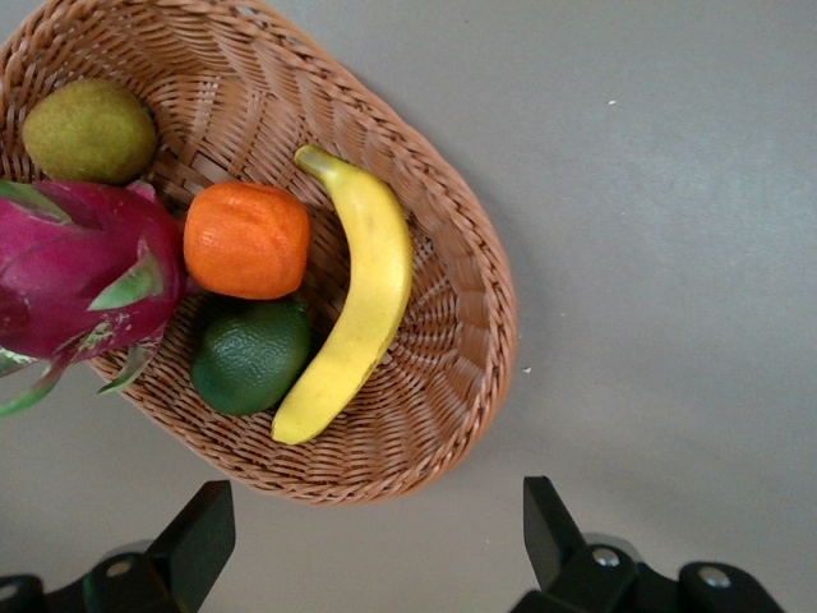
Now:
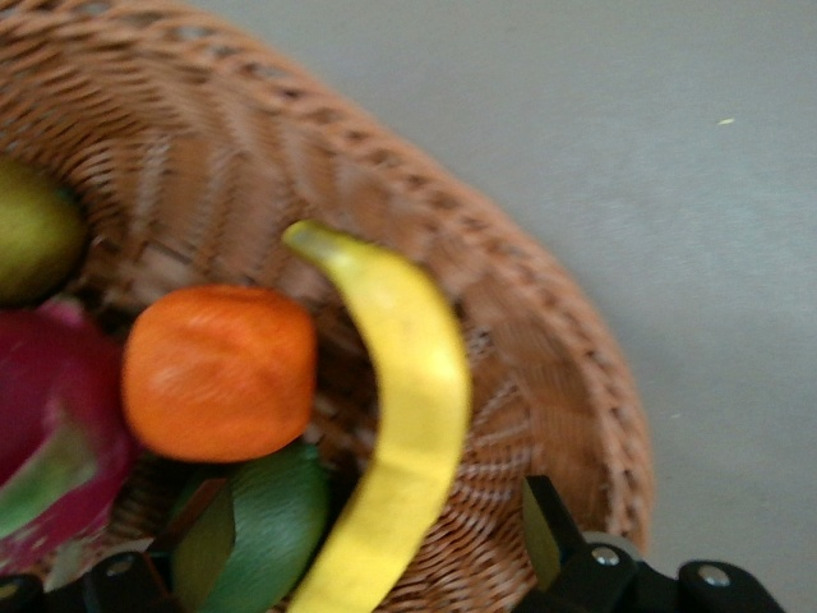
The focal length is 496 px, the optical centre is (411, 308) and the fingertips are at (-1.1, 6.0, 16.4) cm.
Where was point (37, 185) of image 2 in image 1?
[131, 103]
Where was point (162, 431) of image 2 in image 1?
[205, 269]
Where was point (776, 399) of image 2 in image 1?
[631, 307]
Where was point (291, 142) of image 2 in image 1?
[302, 89]
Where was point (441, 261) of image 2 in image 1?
[399, 182]
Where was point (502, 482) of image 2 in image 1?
[433, 349]
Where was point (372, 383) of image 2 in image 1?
[348, 266]
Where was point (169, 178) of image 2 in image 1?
[216, 107]
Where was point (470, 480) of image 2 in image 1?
[411, 346]
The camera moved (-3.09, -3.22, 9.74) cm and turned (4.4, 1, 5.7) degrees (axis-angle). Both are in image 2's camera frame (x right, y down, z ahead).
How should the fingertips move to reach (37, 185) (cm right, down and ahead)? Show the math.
Match in image 1: (131, 103)
Lens distortion: small
With the camera's turn undone = (131, 103) rotated by (-4.4, -1, -5.7) degrees = (110, 173)
Shift in x = 110 - 37 = 73 px
Pixels from centre = 110 - 411 = -301 px
Depth = (focal length × move right - pixels from centre × move ahead) / shift = (496 × (-3.09) - (-301) × 9.74) / 73 = (-1532.64 - (-2931.74)) / 73 = 1399.1 / 73 = 19.2 cm
Right of the camera ≈ -14.7 cm
Down from the camera ≈ -4.8 cm
Offset = (right, down, depth) - fingertips = (-14.7, -4.8, 19.2) - (-1.1, 6.0, 16.4) = (-13.6, -10.8, 2.8) cm
Is that point where the fingertips would close? no
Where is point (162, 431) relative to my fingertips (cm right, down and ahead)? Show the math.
Match in image 1: (205, 269)
Lens distortion: small
With the camera's turn undone = (205, 269) rotated by (-4.4, -1, -5.7) degrees = (194, 328)
Shift in y = 328 - 431 = -103 px
Pixels from centre = 328 - 308 = 20 px
Depth = (focal length × move down - pixels from centre × move ahead) / shift = (496 × (-3.22) - 20 × 9.74) / (-103) = (-1597.12 - 194.8) / (-103) = -1791.92 / (-103) = 17.4 cm
Right of the camera = (x - centre x) × depth / focal length = (162 - 411) × 17.4 / 496 = -8.7 cm
Down from the camera = (y - centre y) × depth / focal length = (431 - 308) × 17.4 / 496 = 4.3 cm
Offset = (right, down, depth) - fingertips = (-8.7, 4.3, 17.4) - (-1.1, 6.0, 16.4) = (-7.6, -1.7, 1.0) cm
Is that point where the fingertips would close? no
